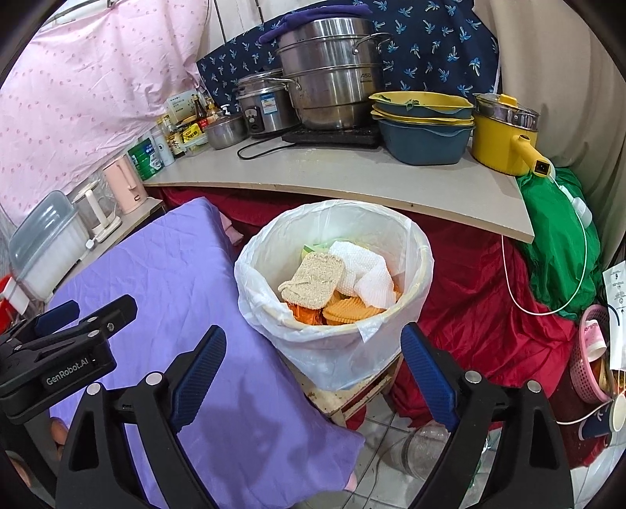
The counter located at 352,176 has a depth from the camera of forty-five centimetres.
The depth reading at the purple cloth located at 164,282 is thirty-eight centimetres.
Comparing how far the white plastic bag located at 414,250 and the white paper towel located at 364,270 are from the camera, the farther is the white paper towel.
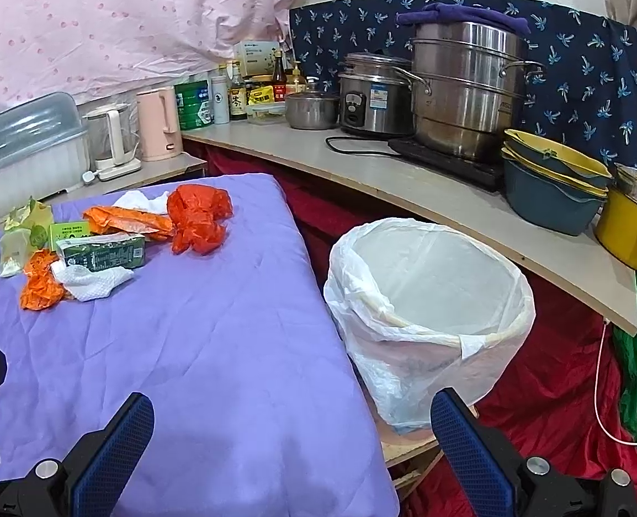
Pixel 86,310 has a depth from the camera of thirty-four centimetres.
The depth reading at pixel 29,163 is sixty-six centimetres.
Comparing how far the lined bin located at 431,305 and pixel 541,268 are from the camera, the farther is the lined bin located at 431,305.
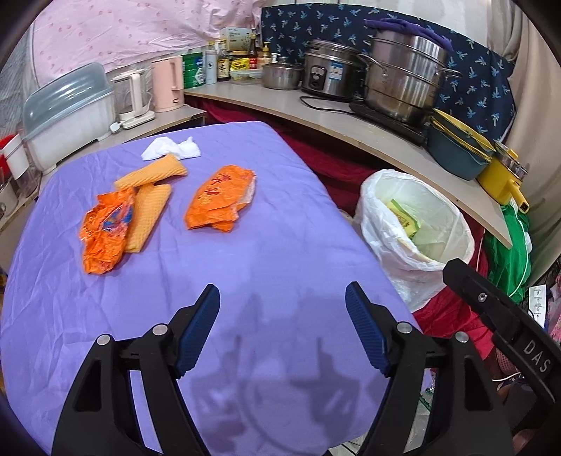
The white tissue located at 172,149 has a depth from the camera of forty centimetres.
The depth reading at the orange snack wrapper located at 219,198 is twenty-eight centimetres.
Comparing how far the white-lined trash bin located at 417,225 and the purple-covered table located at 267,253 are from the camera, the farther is the white-lined trash bin.
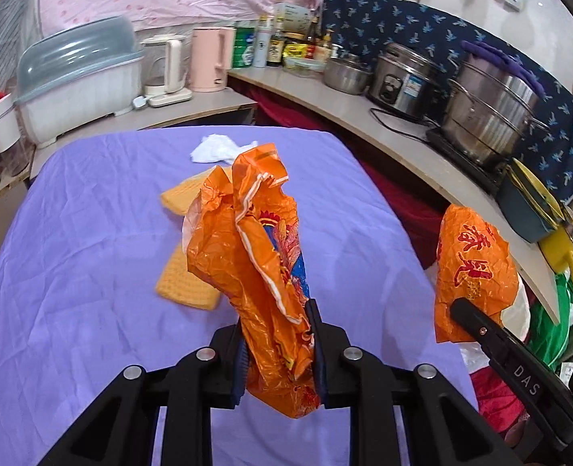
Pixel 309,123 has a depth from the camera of sixty-nine centimetres.
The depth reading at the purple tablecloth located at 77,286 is twenty centimetres.
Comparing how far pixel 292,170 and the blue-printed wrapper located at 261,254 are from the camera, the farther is pixel 292,170.
